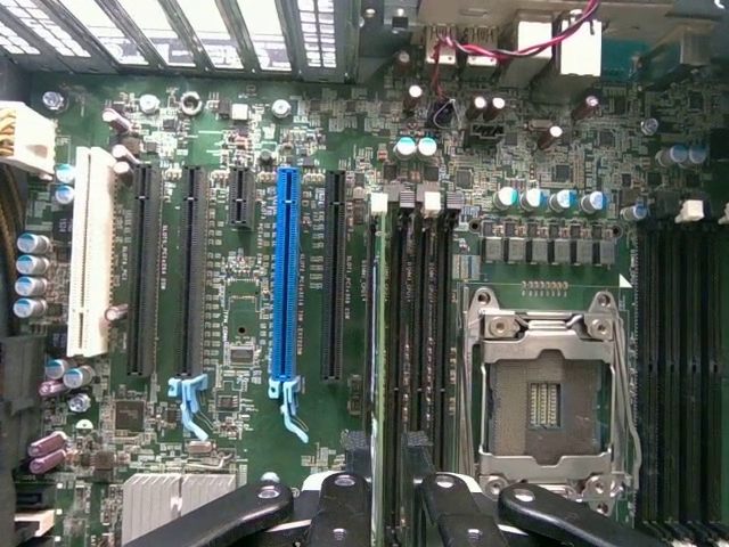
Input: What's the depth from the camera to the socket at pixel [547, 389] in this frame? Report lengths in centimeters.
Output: The camera is 20.2 cm from the socket at pixel [547, 389].
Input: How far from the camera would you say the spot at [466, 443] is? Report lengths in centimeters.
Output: Maybe 20.0 cm.
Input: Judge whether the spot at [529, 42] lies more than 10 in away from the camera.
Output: No
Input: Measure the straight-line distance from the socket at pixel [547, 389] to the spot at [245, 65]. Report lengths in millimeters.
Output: Just about 196 mm.
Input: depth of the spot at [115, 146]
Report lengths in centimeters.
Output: Maybe 18.9 cm.
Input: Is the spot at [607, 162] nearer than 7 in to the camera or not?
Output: No
